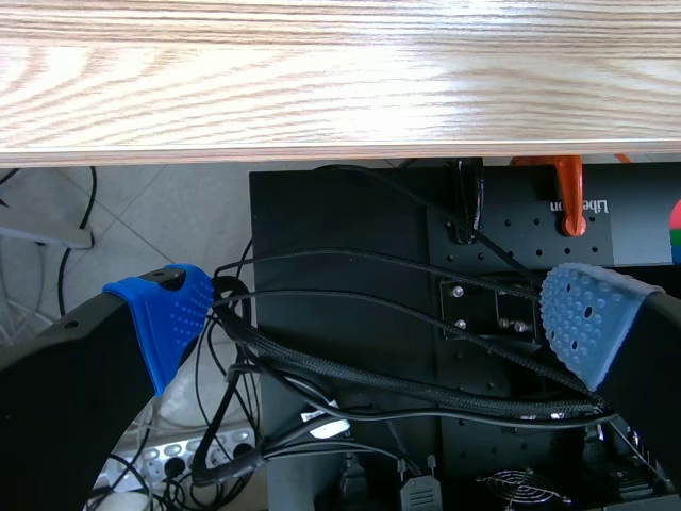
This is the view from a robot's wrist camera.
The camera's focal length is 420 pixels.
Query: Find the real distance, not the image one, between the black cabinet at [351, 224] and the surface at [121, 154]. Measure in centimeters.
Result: 26.2 cm
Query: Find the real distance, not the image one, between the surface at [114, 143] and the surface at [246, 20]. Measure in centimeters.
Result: 6.2 cm
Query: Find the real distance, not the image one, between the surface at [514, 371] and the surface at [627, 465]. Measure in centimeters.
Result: 11.7 cm
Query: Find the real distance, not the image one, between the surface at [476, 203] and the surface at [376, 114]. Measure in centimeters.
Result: 24.1 cm
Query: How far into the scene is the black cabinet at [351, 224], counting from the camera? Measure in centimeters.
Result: 38.7 cm
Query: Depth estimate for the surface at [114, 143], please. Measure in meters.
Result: 0.136 m
